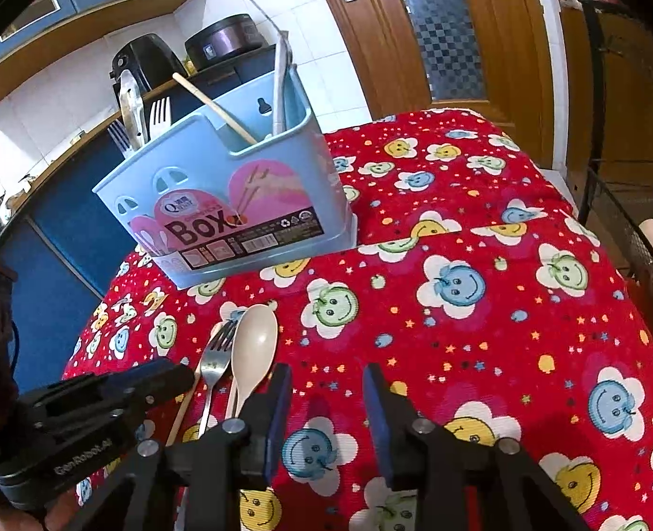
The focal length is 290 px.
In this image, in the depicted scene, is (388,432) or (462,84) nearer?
(388,432)

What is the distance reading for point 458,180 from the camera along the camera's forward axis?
0.236m

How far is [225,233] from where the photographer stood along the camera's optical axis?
206 millimetres

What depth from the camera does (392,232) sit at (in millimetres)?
219

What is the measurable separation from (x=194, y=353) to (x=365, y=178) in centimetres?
22.9

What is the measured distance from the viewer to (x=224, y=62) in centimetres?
80.7

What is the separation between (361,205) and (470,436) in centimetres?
21.0

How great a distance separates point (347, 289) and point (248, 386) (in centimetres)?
8.3

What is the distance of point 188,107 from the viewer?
0.729 m

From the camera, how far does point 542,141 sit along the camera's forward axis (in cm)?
96.5

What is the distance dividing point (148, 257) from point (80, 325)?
0.360m

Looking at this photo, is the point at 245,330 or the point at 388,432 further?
the point at 245,330

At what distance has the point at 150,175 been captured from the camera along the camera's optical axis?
0.559ft

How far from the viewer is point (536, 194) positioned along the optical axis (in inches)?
7.51

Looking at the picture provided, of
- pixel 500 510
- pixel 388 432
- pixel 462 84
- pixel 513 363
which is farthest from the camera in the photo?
pixel 462 84

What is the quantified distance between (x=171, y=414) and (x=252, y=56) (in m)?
1.240

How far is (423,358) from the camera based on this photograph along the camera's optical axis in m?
0.133

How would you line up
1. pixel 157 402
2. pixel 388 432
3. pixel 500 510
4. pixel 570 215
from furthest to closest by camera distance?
pixel 570 215 → pixel 157 402 → pixel 388 432 → pixel 500 510

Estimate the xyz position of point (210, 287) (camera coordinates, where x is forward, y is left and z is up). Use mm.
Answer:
(224, 95, -17)

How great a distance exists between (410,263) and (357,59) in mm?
1267

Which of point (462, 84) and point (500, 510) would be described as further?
point (462, 84)

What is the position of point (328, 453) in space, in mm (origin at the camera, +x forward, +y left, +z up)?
(116, -1, -87)

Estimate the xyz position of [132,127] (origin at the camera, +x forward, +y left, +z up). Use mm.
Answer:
(206, 178, 135)
